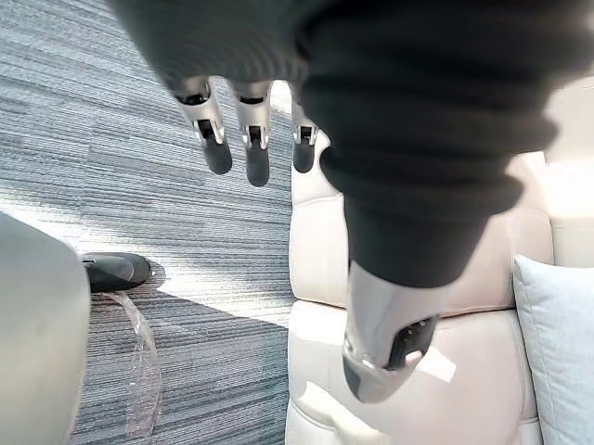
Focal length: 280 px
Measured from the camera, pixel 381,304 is 77mm away.
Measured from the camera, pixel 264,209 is 673mm away.
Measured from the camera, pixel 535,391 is 476mm away.
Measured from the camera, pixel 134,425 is 495mm away.
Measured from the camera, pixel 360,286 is 79mm away.
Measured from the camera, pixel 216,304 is 595mm away.
